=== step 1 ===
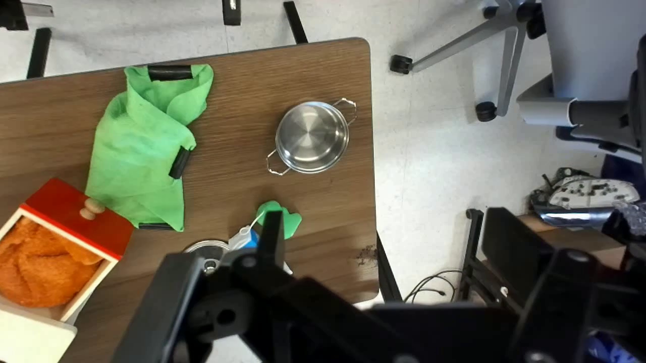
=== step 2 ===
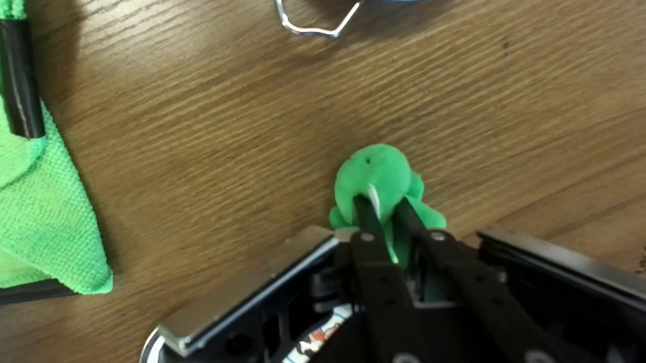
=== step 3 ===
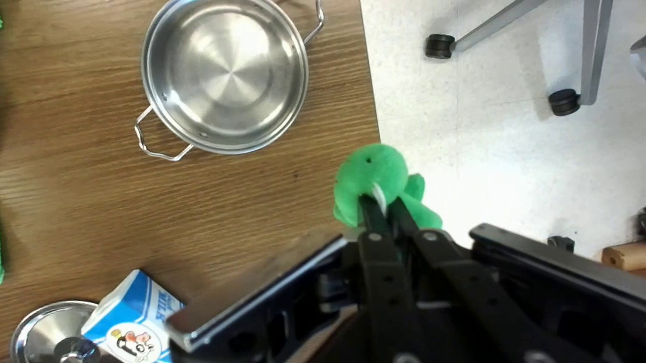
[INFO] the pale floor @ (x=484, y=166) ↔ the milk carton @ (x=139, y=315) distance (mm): 981
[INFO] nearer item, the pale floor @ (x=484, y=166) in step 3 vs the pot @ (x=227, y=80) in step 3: pot
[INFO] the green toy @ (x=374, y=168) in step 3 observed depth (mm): 168
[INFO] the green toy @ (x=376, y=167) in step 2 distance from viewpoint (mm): 166
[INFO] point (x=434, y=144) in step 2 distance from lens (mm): 187
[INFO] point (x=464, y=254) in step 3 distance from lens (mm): 123
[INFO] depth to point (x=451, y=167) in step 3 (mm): 1025
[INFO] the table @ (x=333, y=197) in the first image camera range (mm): 566
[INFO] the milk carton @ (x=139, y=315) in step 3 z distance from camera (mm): 250
